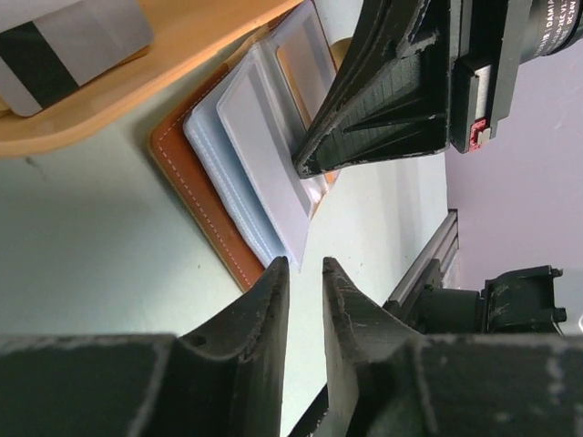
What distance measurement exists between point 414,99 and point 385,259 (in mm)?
203

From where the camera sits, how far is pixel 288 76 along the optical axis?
0.199 meters

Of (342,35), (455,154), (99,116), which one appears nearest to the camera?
(99,116)

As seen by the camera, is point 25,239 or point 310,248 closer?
point 25,239

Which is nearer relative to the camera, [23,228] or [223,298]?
[23,228]

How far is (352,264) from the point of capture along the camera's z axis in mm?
299

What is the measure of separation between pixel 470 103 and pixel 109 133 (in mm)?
148

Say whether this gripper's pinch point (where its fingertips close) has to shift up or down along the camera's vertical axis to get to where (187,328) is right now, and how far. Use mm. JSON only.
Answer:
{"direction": "down", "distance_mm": 25}

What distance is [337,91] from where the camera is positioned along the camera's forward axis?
0.626ft

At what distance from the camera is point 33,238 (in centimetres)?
10.9

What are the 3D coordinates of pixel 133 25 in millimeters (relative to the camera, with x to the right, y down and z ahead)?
(-50, -61, 125)

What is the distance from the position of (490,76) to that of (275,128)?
0.325ft

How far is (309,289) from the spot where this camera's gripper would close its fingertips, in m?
0.096

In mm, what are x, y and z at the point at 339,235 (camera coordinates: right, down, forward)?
(34, 12, 278)

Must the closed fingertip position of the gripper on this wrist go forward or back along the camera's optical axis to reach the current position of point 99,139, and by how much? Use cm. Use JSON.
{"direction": "back", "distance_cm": 2.3}

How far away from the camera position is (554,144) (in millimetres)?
597

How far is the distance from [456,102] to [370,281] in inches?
7.31

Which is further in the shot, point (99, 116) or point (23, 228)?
point (23, 228)

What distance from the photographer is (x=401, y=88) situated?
0.186 metres

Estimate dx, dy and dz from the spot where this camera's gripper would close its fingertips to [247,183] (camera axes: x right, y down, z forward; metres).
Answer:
(-0.024, -0.034, 0.023)

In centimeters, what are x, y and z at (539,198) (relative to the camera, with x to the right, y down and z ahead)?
(41.3, -3.3, 62.8)

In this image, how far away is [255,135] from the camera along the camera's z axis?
17.5 centimetres

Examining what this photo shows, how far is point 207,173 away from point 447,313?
34.7cm

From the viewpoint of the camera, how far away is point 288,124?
0.656 feet

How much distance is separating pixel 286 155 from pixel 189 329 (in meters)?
0.095

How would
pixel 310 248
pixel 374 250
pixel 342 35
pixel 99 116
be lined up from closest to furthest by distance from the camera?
pixel 99 116 < pixel 310 248 < pixel 342 35 < pixel 374 250

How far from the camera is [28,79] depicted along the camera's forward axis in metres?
0.099
